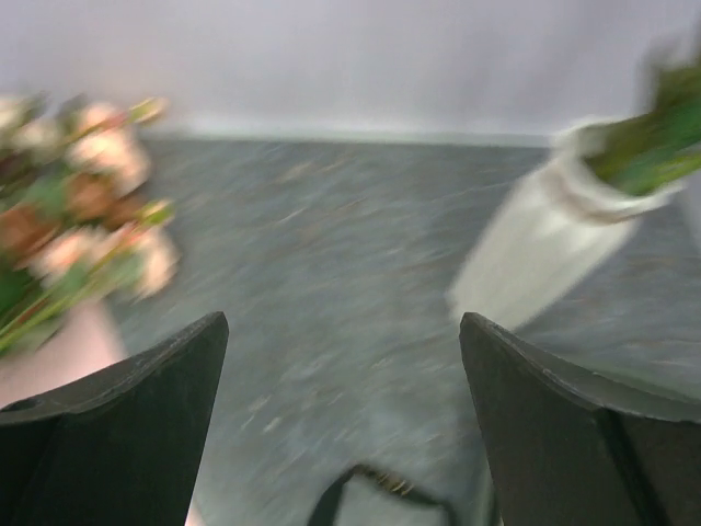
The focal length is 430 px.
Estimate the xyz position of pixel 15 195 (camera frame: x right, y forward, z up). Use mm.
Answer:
(-328, 418, 68)

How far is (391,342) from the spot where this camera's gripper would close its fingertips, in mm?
302

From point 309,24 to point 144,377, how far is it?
45.2 cm

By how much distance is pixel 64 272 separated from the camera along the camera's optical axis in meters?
0.403

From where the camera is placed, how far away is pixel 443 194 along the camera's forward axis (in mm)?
527

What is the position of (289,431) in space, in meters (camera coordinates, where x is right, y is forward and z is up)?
(-0.055, 0.399, -0.156)

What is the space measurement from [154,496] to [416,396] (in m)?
0.351

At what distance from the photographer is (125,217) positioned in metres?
0.444

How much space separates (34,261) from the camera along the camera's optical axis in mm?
397

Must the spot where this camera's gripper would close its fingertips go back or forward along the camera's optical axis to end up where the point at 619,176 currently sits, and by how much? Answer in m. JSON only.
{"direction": "forward", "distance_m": 0.098}

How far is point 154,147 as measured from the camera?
54.1 centimetres

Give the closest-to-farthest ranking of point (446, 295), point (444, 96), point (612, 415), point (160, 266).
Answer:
point (612, 415)
point (160, 266)
point (446, 295)
point (444, 96)

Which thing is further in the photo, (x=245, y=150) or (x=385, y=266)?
(x=245, y=150)

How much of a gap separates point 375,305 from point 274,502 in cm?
20.8

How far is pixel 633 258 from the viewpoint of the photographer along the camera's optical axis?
0.501m

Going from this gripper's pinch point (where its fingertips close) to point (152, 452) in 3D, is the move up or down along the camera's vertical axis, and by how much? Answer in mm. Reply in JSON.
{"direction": "down", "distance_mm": 20}

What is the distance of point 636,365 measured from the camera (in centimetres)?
44.2

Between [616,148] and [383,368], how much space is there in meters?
0.278

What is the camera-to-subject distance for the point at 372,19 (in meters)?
0.443

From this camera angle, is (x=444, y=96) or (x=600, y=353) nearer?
(x=600, y=353)

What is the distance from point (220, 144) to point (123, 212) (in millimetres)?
159

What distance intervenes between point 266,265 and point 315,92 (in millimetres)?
224

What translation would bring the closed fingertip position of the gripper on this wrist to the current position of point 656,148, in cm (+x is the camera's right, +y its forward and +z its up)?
(16.7, 7.7, 8.3)

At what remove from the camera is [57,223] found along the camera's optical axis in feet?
1.369

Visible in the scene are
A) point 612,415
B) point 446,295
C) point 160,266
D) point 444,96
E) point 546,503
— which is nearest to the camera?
point 612,415

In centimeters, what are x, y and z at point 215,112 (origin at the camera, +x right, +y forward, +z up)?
(-17.2, 54.9, 19.5)
